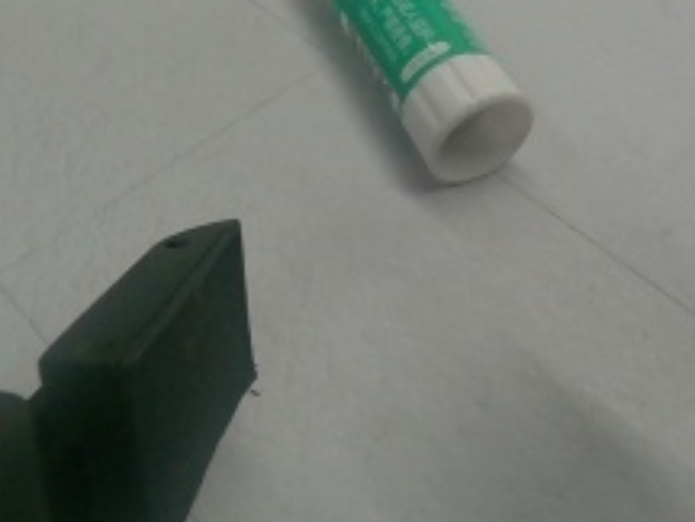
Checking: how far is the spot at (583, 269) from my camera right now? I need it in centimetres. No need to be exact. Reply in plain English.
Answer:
Relative to the camera, the spot at (583, 269) sits at a depth of 15cm.
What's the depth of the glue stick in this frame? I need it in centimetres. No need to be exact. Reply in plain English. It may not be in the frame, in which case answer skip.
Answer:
The estimated depth of the glue stick from the camera is 15cm.
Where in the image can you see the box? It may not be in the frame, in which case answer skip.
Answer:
skip
